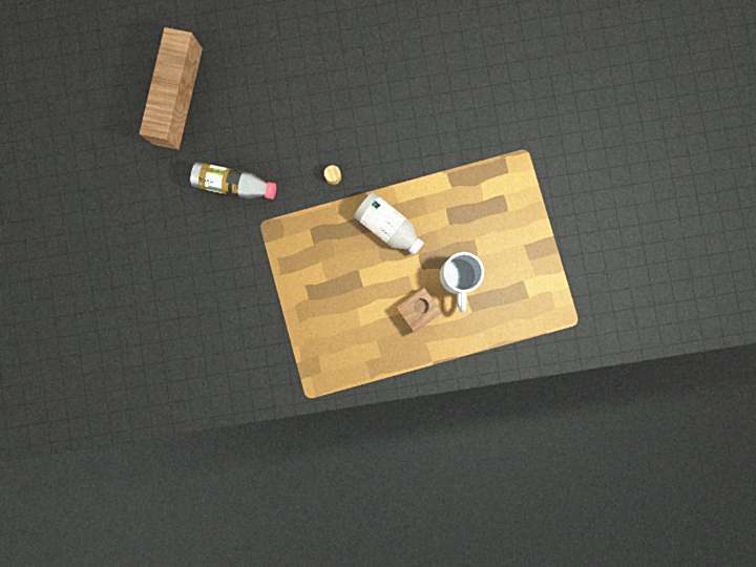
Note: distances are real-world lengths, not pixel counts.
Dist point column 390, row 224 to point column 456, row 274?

6.5 in

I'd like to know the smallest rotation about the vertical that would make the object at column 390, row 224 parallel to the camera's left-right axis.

39°

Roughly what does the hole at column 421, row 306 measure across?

1.1 in

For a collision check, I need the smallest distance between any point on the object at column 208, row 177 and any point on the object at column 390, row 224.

6.4 in

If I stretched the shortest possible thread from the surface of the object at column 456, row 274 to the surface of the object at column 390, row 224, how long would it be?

2.2 in

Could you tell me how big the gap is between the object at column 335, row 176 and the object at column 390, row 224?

2.8 in

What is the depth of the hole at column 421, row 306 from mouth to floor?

0.5 in

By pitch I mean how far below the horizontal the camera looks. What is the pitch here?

87°

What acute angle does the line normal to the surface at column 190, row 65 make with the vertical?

90°

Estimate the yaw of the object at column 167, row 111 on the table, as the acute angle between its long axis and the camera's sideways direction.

78°

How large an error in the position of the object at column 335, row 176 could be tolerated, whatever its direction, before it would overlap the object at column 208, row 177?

3.8 in

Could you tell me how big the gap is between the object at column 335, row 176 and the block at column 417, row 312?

10.4 in

